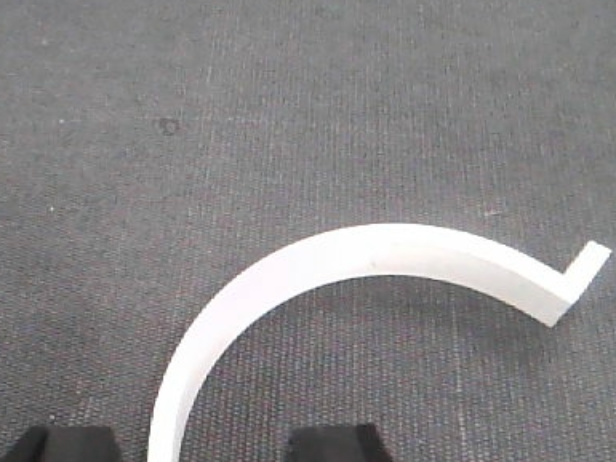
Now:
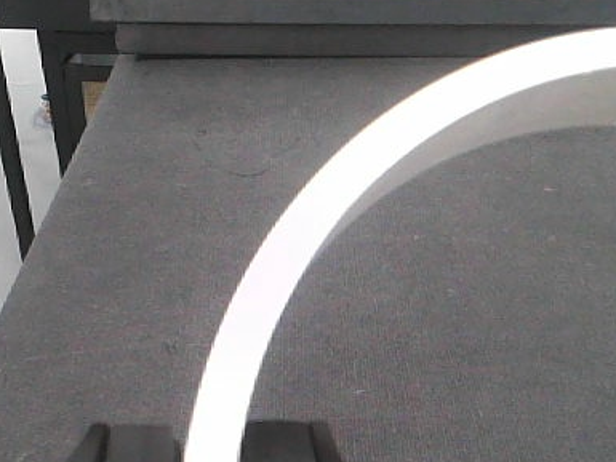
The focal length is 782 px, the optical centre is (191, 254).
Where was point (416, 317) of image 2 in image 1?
[585, 74]
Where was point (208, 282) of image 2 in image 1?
[231, 1]
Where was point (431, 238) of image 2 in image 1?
out of view
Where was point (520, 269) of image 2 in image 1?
out of view
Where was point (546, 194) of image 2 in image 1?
out of view
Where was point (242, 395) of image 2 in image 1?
moved
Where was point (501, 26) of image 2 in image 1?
out of view
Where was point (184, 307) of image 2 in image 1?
[190, 47]
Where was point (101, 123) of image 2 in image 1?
out of view
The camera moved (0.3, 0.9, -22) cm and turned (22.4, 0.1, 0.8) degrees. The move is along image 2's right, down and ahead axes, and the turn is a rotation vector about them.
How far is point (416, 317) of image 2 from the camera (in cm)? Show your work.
Match in image 1: (585, 74)
Lens distortion: small
With the camera's turn undone = (585, 74) rotated by (-22.4, -0.1, -0.8) degrees = (578, 379)
Parallax in x = 578 - 416 = 162 px
Pixels from centre = 578 - 191 = 387 px
Depth = (focal length · move right - pixels from centre · move ahead) / parallax = (782 · 0.3 - 387 · (-22)) / 162 = (234.6 - (-8514)) / 162 = 8748.6 / 162 = 54.0 cm
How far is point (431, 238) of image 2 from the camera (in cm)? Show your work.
Match in image 1: out of view, so can't triangulate
Depth by eye ≈ 63.2 cm
